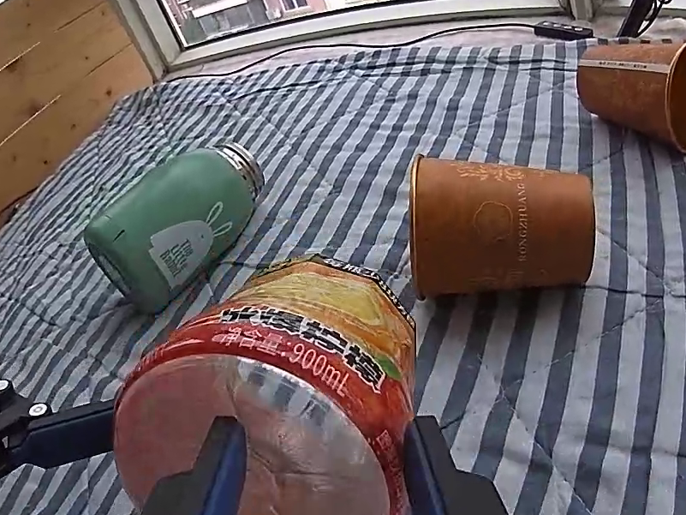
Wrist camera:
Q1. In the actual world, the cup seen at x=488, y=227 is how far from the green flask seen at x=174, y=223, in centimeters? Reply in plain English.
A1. Between the cup seen at x=488, y=227 and the green flask seen at x=174, y=223, the distance is 19.2 cm.

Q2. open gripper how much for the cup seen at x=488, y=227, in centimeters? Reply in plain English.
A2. The span of the cup seen at x=488, y=227 from edge to edge is 5.8 cm.

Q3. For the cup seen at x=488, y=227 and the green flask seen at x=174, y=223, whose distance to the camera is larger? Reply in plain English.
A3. Of the pair the cup seen at x=488, y=227 and the green flask seen at x=174, y=223, the one farther out is the green flask.

